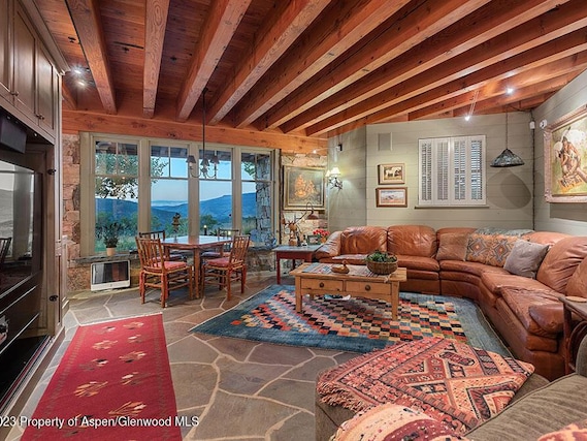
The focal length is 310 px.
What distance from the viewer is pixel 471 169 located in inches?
191

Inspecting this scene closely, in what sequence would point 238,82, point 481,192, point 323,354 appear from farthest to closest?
point 481,192, point 238,82, point 323,354

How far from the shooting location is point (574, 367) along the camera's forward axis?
5.77 feet

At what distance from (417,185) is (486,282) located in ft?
7.74

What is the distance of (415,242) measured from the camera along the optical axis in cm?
481

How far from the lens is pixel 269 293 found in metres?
4.34

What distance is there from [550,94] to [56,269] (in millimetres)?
6155

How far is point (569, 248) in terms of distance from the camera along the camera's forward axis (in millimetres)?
2854

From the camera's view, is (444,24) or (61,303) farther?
(61,303)

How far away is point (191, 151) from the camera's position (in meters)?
5.36

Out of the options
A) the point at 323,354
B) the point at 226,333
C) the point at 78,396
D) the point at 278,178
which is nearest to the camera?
the point at 78,396

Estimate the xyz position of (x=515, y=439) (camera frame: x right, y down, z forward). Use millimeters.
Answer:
(671, 661, 890)

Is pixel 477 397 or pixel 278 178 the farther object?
pixel 278 178

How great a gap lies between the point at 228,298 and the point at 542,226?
459 centimetres

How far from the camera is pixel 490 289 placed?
3.07m

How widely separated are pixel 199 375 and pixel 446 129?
5.02 m

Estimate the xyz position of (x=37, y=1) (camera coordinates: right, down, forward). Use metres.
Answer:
(-1.94, -1.66, 2.41)

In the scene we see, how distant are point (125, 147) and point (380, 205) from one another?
14.3 ft

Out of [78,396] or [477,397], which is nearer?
[477,397]

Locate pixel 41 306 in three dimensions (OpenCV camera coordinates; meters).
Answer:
(-2.12, 0.73, 2.69)

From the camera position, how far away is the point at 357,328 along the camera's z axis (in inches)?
121

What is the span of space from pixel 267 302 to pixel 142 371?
5.94ft

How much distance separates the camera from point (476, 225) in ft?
16.0
